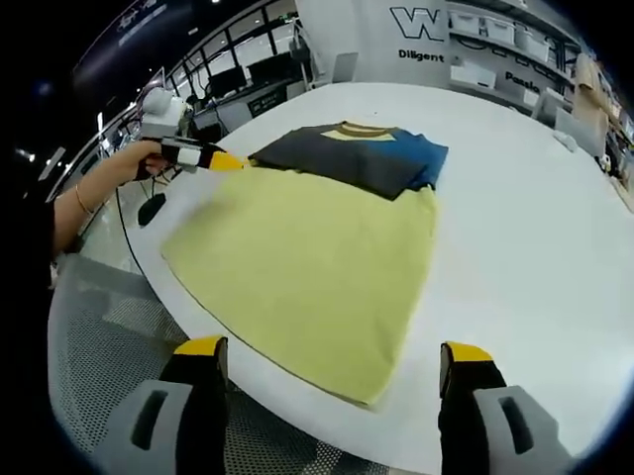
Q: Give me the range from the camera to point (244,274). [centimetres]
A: 21.3 centimetres.
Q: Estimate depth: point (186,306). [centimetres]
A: Estimated at 20.3 centimetres.
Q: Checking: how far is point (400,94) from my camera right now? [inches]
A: 23.0 inches.
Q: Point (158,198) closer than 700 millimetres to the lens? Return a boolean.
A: true
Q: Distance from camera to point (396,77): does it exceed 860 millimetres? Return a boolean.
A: true
